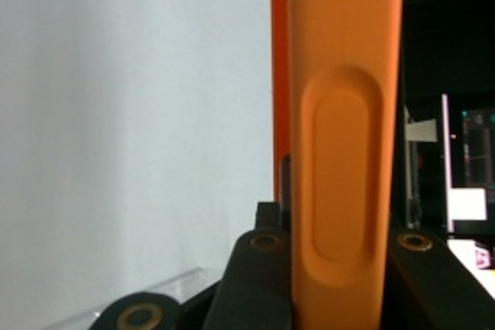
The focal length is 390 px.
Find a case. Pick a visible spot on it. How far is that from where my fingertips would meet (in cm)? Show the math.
Where the fingertips would meet: at (317, 181), depth ≈ 11.2 cm
Case: at (346, 167), depth ≈ 5.1 cm
Ahead = object depth - fingertip depth = 5.1 - 11.2 = -6.1 cm
Right of the fingertips ≈ -0.1 cm
Down from the fingertips ≈ -0.5 cm
Straight-line distance = sqrt(ahead^2 + right^2 + down^2) = sqrt((-6.1)^2 + (-0.1)^2 + (-0.5)^2) = 6.1 cm
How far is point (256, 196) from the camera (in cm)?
37.2
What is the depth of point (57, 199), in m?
0.174
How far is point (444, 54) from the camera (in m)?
1.646
